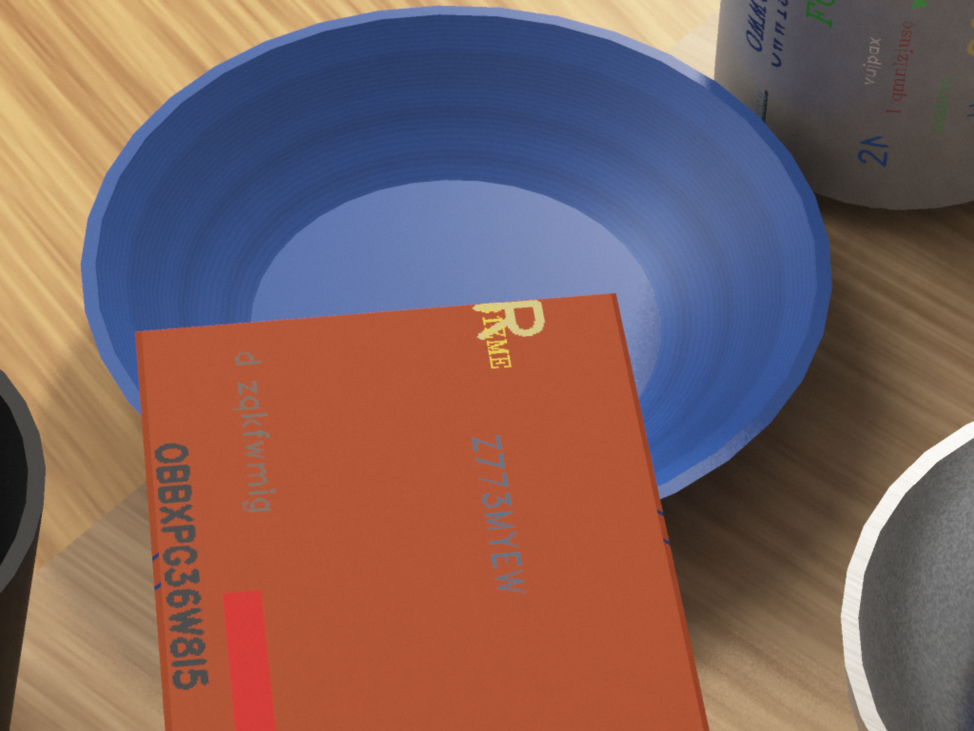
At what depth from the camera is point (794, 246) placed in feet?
2.212

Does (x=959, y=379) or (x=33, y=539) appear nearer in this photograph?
(x=33, y=539)

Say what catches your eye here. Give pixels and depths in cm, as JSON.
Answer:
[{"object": "plate", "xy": [476, 206], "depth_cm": 70.7}]

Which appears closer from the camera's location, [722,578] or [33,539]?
[33,539]

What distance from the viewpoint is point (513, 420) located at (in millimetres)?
385

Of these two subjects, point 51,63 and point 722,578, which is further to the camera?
point 51,63

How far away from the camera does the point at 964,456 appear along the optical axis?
607 millimetres

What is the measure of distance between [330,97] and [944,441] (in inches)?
6.87

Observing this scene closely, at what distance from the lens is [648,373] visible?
0.674 m

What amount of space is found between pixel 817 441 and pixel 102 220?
6.02 inches

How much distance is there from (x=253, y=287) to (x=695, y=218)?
3.72 inches

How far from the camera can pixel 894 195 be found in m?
0.702

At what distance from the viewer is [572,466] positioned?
380mm

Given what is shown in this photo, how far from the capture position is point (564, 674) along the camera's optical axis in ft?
1.180

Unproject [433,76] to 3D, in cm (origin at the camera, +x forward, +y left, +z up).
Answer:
(71.6, 1.2, 6.3)

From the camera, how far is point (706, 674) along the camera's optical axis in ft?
2.056

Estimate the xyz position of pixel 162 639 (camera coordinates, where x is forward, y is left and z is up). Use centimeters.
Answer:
(36.2, 3.6, -3.0)

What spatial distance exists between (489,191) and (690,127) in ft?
0.150
